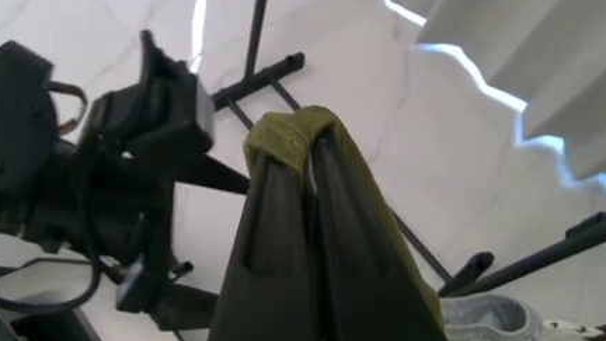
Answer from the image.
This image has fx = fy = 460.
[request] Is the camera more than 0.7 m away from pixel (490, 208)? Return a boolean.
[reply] True
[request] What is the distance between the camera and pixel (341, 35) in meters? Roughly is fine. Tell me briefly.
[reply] About 1.4 m from the camera.
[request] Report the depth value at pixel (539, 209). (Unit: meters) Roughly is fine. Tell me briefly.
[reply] About 1.3 m from the camera.
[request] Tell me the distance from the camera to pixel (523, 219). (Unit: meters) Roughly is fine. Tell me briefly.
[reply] Maybe 1.3 m.
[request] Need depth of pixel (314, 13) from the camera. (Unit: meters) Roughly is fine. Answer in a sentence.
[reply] It's 1.5 m away.
